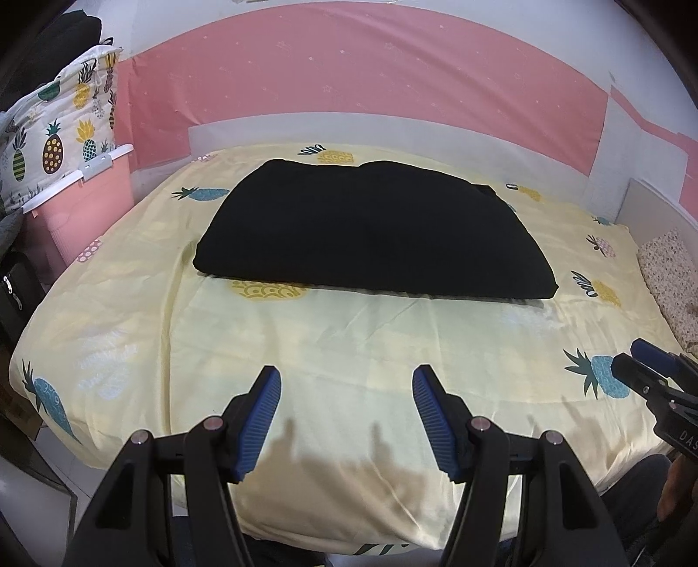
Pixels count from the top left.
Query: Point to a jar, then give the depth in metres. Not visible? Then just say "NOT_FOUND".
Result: NOT_FOUND
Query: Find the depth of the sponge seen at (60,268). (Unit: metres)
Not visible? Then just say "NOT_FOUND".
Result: NOT_FOUND
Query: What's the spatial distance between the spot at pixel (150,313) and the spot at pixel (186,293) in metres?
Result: 0.056
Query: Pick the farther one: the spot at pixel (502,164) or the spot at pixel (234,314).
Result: spot at pixel (502,164)
